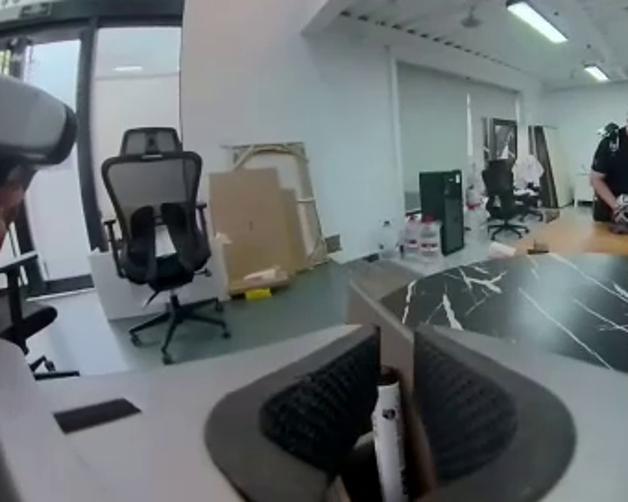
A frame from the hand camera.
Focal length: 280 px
camera-to-point <277, 28> distance (feet) = 8
depth reading for point <361, 163> (feet) = 11
point <250, 222>/point <586, 87> farther from lens = point <586, 87>
est. distance point <361, 163> to point <250, 222> (feet) = 5
depth to point <523, 100> (feet) = 13
camera range gap point <527, 126> over point <279, 307> (feet) = 6
spatial distance point <527, 126> to point <523, 100> (feet) = 2
